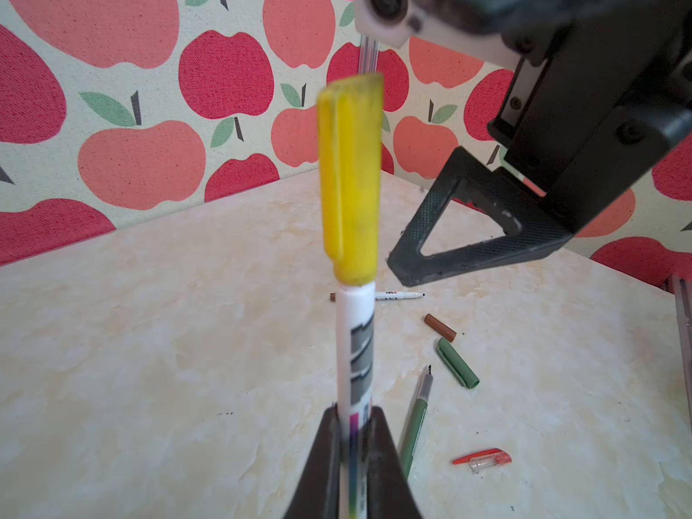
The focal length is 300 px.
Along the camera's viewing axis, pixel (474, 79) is 0.615 m out.
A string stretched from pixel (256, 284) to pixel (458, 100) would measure 0.579 m.
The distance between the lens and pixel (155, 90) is 0.469 m.
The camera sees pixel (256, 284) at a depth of 0.406 m.
